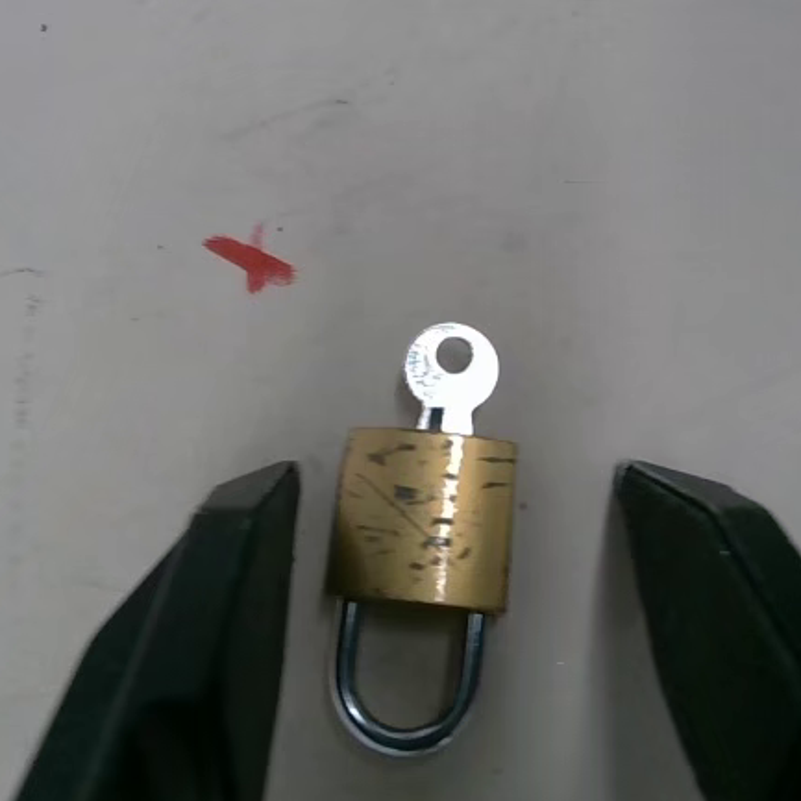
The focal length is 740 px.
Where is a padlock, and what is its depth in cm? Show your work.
Pixel: (424, 491)
Edge pixels: (405, 753), (436, 327)
Size in the image = √((436 − 405)² + (753 − 327)²) = 427 px
True size ≈ 5.9 cm
Distance = focal length × true size ÷ size in the image = 740 × 5.9 ÷ 427 = 10.2 cm
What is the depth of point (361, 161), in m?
0.119
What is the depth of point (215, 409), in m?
0.109
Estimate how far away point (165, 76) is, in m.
0.125
